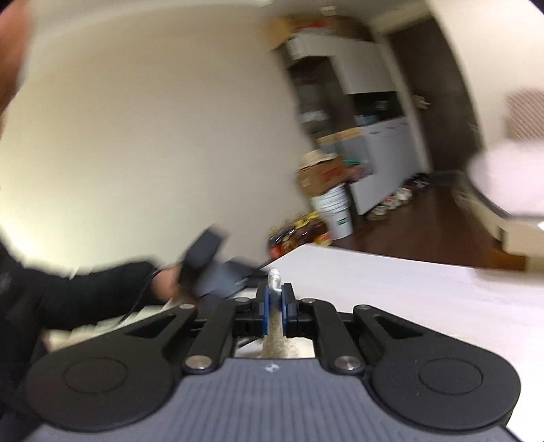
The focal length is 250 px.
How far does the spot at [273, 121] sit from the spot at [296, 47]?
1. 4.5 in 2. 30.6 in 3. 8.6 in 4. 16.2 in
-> 2
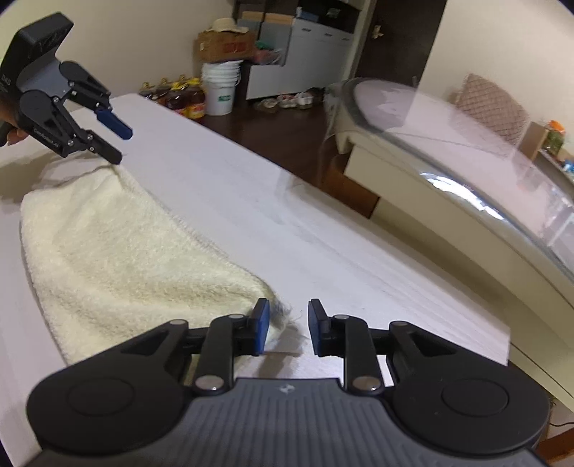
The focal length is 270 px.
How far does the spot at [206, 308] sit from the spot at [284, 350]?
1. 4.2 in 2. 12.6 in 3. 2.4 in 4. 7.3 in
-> 3
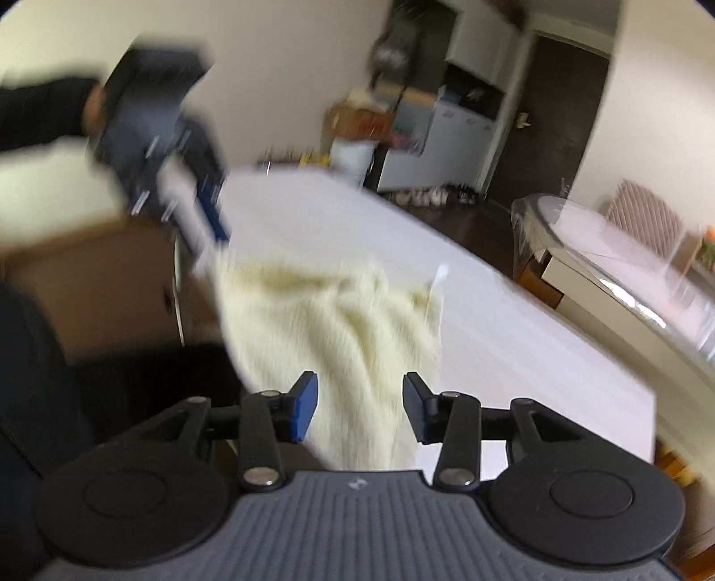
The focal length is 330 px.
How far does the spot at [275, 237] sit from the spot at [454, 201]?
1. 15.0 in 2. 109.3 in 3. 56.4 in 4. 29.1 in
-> 2
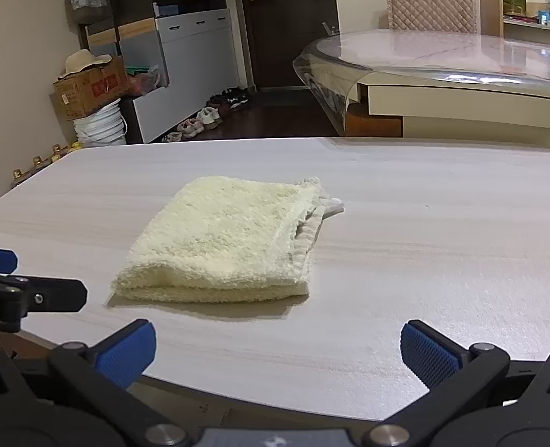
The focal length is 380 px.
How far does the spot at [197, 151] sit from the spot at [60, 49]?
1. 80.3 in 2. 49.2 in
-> 1
